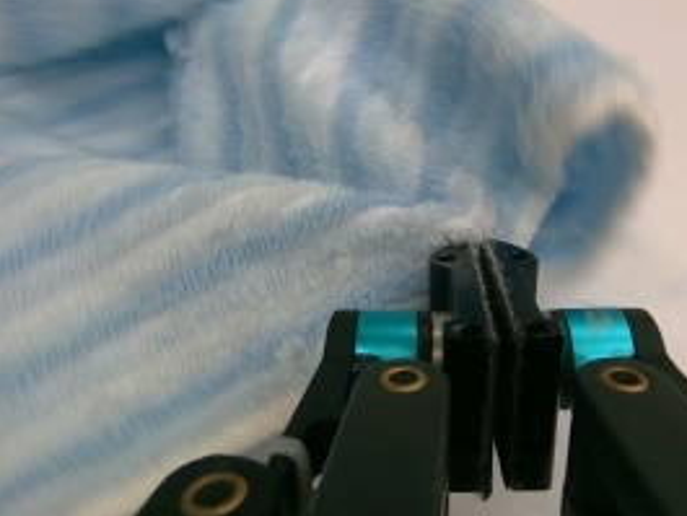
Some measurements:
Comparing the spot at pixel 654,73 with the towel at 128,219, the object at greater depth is the spot at pixel 654,73.
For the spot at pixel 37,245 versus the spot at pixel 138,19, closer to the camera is the spot at pixel 37,245.
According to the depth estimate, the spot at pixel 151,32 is seven inches from the camera.
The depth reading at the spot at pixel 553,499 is four inches.
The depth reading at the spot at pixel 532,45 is five inches.
